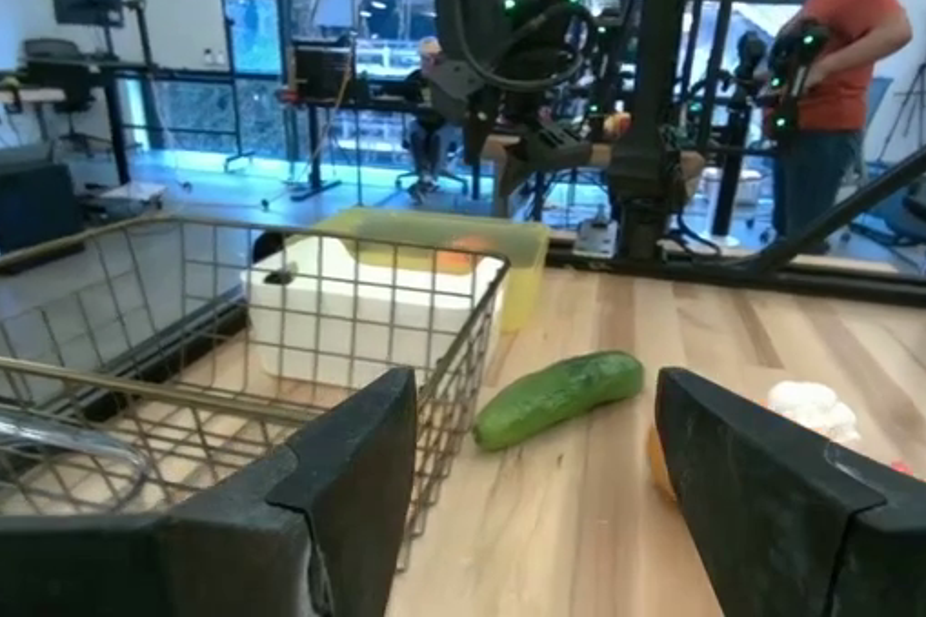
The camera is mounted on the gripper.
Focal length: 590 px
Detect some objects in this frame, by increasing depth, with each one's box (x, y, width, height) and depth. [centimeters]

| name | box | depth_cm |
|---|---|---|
| green cucumber | [473, 351, 171, 100] | 41.9 |
| white plastic bin | [242, 237, 262, 152] | 43.0 |
| yellow plastic bin | [315, 207, 234, 126] | 70.6 |
| black office chair | [24, 38, 87, 120] | 323.7 |
| black computer monitor | [293, 40, 60, 60] | 358.1 |

